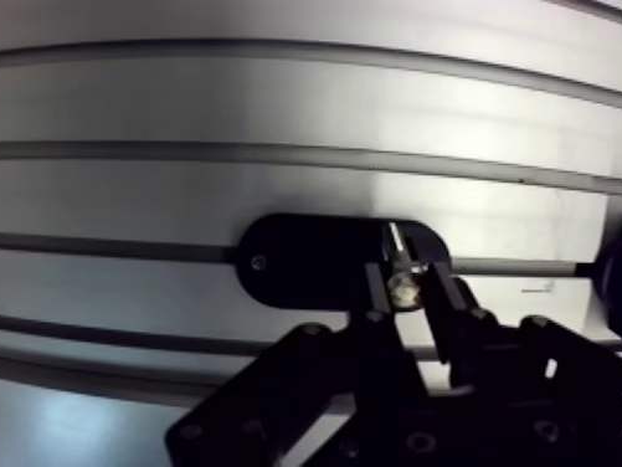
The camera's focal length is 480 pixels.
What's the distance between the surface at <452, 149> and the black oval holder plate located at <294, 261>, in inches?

Approximately 3.7 inches.

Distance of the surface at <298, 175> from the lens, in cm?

Approximately 22.4 centimetres.

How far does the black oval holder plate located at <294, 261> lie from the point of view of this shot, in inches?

Approximately 8.6 inches.

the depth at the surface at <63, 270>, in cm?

Approximately 22.9 centimetres.

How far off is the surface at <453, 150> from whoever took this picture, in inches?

Approximately 8.8 inches.

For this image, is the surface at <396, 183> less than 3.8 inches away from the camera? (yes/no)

No.

